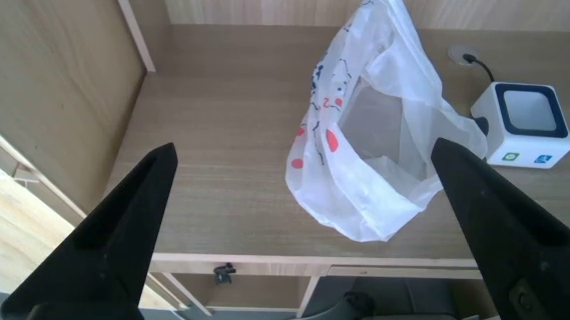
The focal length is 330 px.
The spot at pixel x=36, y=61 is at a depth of 34 cm.
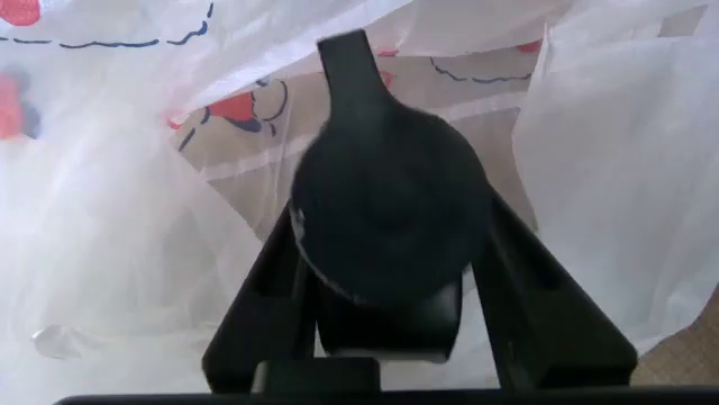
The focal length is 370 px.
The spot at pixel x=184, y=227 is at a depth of 19 cm.
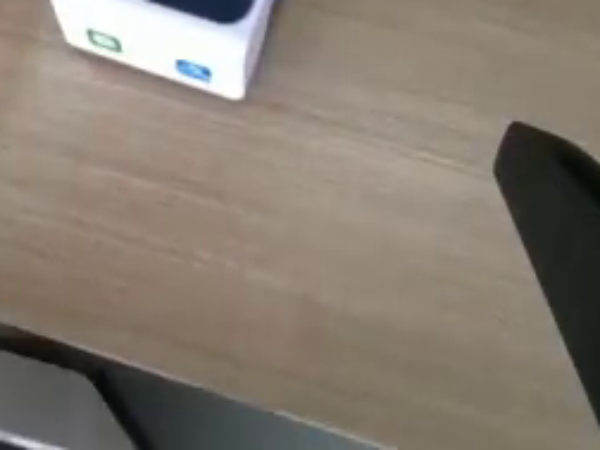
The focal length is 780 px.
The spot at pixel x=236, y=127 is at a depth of 39 cm.
